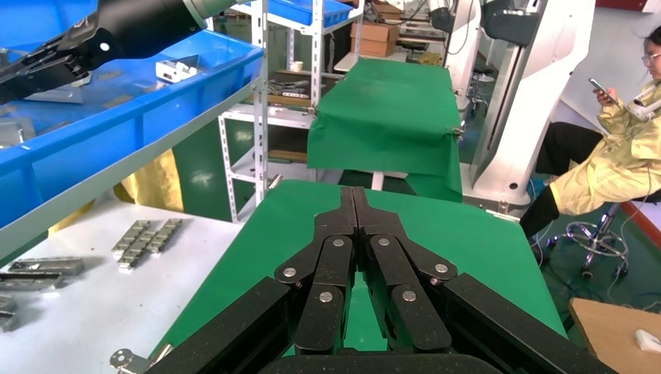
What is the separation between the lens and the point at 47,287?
55.1 centimetres

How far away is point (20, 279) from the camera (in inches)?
21.43
